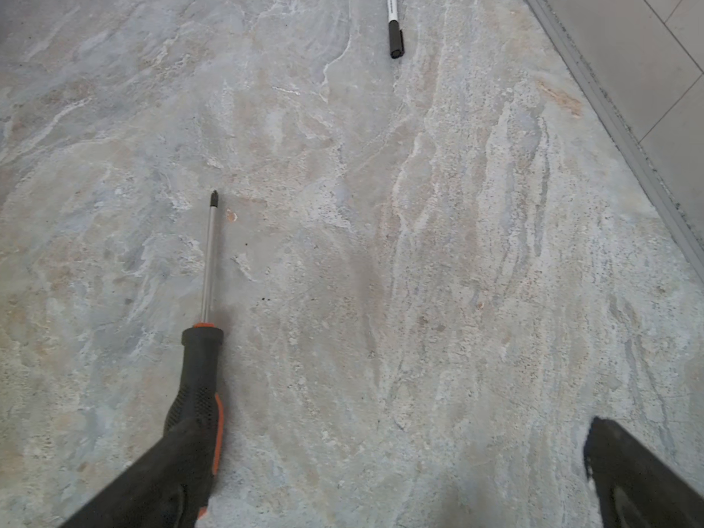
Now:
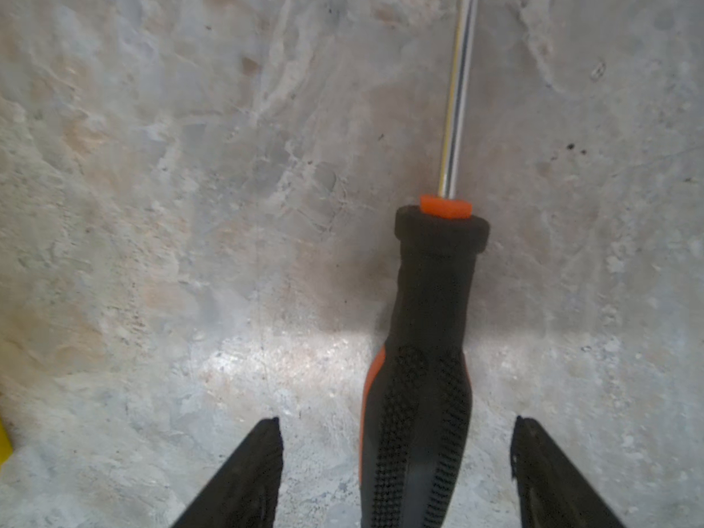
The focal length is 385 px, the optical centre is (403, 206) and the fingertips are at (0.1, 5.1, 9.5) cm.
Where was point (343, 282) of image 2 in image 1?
[165, 385]
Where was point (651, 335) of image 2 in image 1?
[318, 370]
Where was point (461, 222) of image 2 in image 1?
[209, 328]
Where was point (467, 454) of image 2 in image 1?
[234, 471]
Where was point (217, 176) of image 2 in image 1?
[107, 350]
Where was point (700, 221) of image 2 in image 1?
[323, 313]
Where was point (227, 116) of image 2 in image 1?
[116, 322]
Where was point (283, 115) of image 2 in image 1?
[141, 316]
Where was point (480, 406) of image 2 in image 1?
[242, 437]
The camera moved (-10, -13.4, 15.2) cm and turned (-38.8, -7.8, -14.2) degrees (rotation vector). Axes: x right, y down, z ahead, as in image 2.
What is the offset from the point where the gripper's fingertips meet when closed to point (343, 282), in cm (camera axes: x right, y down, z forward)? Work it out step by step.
Match in image 1: (165, 385)
Lens distortion: small, but non-square pixels can throw off triangulation
Depth by eye ≈ 12.0 cm
Right of the camera ≈ -1.9 cm
Down from the camera ≈ 2.2 cm
Offset = (right, down, depth) − fingertips = (-1.9, 2.2, 12.0) − (0.1, 5.1, 9.5) = (-2.0, -2.9, 2.5) cm
Between the fingers? no
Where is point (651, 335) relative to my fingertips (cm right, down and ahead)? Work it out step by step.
Match in image 1: (318, 370)
Lens distortion: small
Corrected for the turn = (318, 370) rotated by (38.8, 7.8, 14.2) degrees = (372, 81)
Parallax in x = 372 − 651 = -279 px
Pixels from centre = 372 − 403 = -31 px
Depth = (focal length × move right − pixels from centre × move ahead) / parallax = (385 × (-10) − (-31) × 15.2) / (-279) = (-3850 − (-471.2)) / (-279) = -3378.8 / (-279) = 12.1 cm
Right of the camera ≈ 7.8 cm
Down from the camera ≈ 3.8 cm
Offset = (right, down, depth) − fingertips = (7.8, 3.8, 12.1) − (0.1, 5.1, 9.5) = (7.7, -1.3, 2.6) cm
Between the fingers? no
